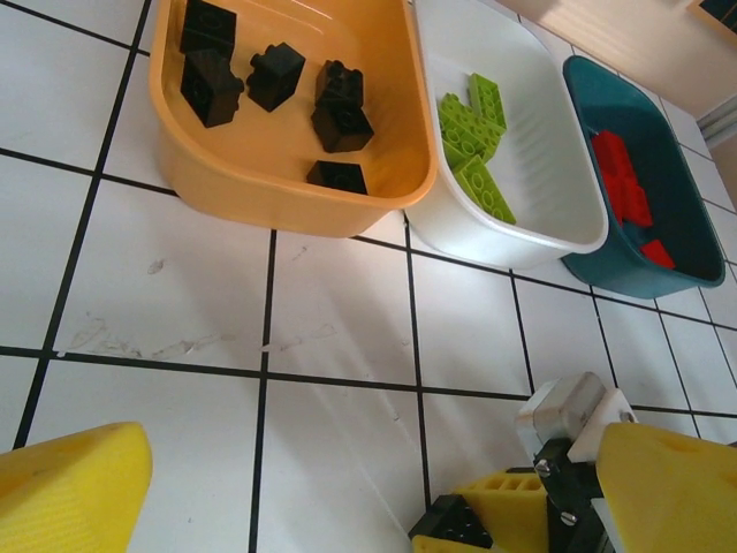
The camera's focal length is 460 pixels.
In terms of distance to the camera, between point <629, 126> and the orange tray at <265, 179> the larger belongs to point <629, 126>.
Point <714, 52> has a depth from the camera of 660mm.
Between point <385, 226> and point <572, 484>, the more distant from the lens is point <385, 226>.
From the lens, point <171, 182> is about 252mm away.
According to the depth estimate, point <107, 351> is 214mm from the camera.
